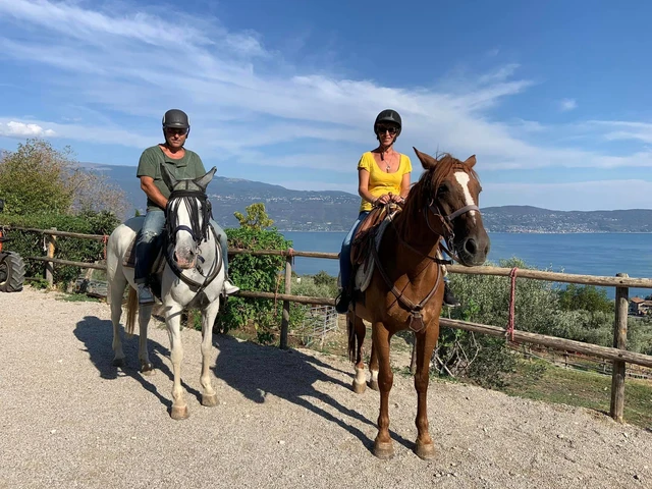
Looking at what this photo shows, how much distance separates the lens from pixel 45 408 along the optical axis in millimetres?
4105

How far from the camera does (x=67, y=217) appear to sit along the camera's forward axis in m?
11.5

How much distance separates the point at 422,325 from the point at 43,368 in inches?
187

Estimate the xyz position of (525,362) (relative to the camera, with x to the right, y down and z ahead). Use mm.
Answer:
(6985, 4126, 14508)

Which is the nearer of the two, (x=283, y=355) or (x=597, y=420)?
(x=597, y=420)

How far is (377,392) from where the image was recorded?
501 cm

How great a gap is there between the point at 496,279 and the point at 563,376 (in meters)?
3.93

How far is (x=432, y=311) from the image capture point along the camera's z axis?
3.37 metres

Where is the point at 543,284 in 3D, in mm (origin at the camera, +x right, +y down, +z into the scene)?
(8355, 1546, 15891)

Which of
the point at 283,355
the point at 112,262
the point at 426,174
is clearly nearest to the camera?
the point at 426,174

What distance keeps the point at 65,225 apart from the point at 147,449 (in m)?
9.69

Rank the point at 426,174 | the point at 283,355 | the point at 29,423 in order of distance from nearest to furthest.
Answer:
the point at 426,174, the point at 29,423, the point at 283,355

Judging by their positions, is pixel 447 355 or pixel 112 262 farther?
pixel 447 355

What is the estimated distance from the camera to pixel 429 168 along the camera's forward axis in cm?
288

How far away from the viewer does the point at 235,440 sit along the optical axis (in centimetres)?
365

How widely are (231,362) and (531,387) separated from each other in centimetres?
767

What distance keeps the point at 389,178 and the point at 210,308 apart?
2288 millimetres

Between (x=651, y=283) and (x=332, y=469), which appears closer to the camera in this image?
(x=332, y=469)

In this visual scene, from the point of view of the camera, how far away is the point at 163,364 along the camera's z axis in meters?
5.66

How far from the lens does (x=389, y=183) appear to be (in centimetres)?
416

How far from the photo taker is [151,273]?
430cm

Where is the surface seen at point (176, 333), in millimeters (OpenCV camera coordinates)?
(-1480, 884, 4102)

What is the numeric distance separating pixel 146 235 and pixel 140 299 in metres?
0.67
